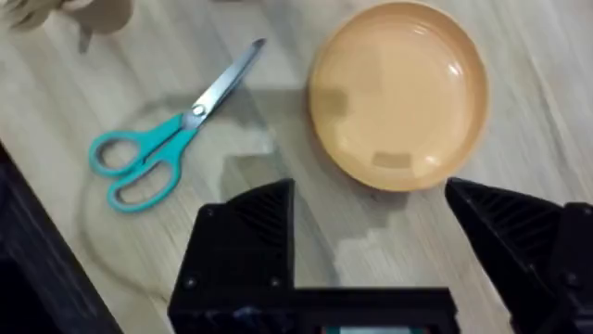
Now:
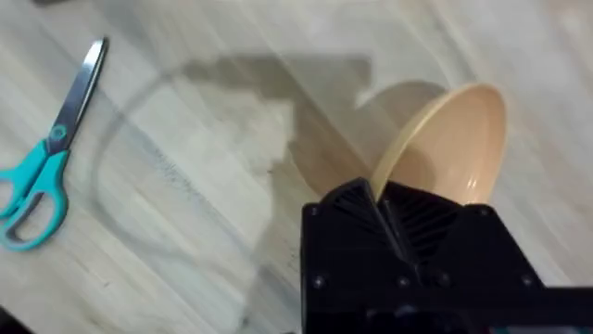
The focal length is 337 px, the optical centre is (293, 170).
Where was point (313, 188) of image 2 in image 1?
[403, 222]
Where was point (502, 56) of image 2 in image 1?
[588, 148]
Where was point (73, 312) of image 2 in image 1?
[147, 284]
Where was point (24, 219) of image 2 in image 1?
[134, 183]
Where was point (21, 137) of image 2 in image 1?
[157, 106]
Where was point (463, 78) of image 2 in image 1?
[552, 158]
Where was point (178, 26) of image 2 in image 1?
[328, 48]
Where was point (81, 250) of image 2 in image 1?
[175, 225]
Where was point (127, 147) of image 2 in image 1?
[250, 141]
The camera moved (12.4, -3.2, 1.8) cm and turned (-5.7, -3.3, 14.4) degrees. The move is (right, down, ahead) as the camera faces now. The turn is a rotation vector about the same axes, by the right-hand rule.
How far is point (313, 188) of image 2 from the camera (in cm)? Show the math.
In image 1: (403, 222)
Lens distortion: small
Corrected for the turn = (403, 222) rotated by (5.7, 3.3, -14.4) degrees = (429, 157)
Disparity in x = 429 - 313 = 116 px
Pixels from centre = 429 - 293 = 136 px
Depth = (focal length × move right - pixels from centre × move ahead) / disparity = (337 × 12.4 - 136 × 1.8) / 116 = (4178.8 - 244.8) / 116 = 3934 / 116 = 33.9 cm
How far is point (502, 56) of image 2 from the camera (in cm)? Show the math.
In image 1: (588, 148)
Lens distortion: small
Corrected for the turn = (588, 148) rotated by (5.7, 3.3, -14.4) degrees = (611, 31)
Disparity in x = 611 - 502 = 109 px
Pixels from centre = 611 - 293 = 318 px
Depth = (focal length × move right - pixels from centre × move ahead) / disparity = (337 × 12.4 - 318 × 1.8) / 109 = (4178.8 - 572.4) / 109 = 3606.4 / 109 = 33.1 cm
